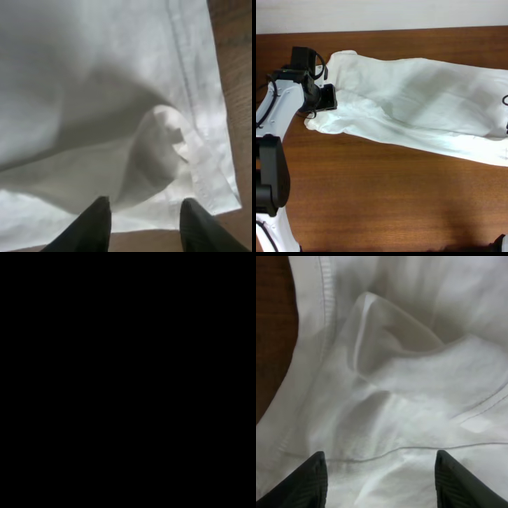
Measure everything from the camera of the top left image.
in-plane offset from the gripper axis to the cloth at (64, 105)	51 mm left, 23 mm up.
the cloth at (64, 105) ahead of fingertips along the gripper's pointing direction	62 mm.
